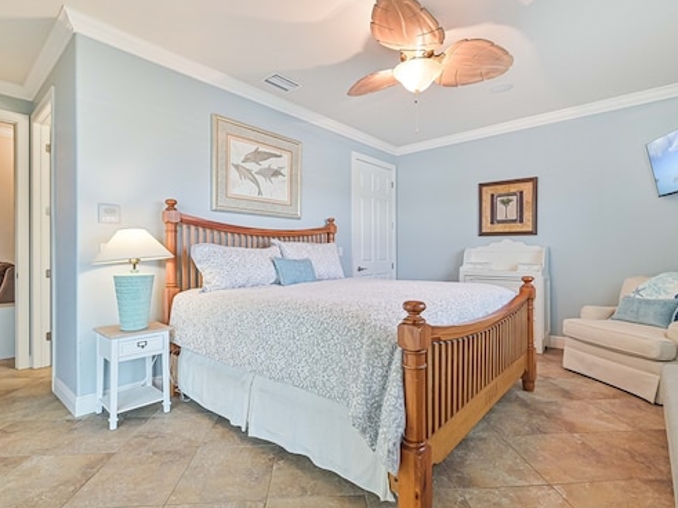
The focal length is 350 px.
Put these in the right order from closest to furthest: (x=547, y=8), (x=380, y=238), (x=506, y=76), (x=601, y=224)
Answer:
(x=547, y=8) → (x=506, y=76) → (x=601, y=224) → (x=380, y=238)

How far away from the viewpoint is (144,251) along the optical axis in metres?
2.39

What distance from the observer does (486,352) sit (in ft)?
6.90

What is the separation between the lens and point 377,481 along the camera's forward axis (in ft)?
4.90

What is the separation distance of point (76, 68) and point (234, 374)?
2.36m

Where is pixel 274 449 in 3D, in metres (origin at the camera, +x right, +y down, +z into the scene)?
(-0.38, 1.14, 2.00)

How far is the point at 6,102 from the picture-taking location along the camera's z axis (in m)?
3.26

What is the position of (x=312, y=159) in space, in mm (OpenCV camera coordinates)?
(-315, -1126, 4209)

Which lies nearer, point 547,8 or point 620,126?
point 547,8

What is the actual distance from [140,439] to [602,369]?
11.7 feet

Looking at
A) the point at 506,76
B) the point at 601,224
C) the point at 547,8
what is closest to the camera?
the point at 547,8

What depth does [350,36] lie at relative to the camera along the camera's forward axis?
2.57m

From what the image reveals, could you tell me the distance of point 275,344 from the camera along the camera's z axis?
75.5 inches

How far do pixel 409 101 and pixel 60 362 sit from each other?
398cm

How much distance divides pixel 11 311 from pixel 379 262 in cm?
438

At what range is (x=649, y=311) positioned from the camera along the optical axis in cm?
306

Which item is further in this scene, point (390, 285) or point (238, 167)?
point (238, 167)

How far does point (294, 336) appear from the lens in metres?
1.82

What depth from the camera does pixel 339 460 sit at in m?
1.66

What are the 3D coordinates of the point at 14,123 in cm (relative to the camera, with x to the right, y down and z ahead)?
(-306, -123, 332)

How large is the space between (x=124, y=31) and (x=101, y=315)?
2.07m

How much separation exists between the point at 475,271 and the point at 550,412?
221cm
